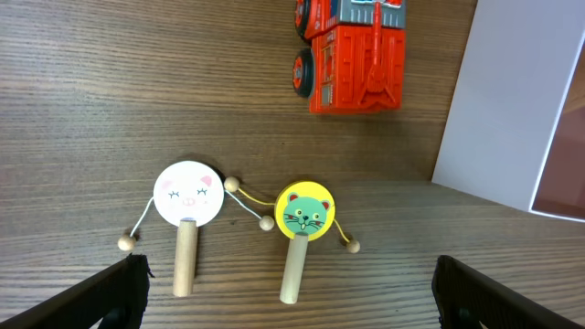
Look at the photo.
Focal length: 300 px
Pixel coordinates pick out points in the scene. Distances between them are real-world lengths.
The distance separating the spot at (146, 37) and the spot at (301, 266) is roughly 0.206 m.
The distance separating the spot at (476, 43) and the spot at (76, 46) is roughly 0.303 m.
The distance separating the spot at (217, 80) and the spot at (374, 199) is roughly 0.164 m.
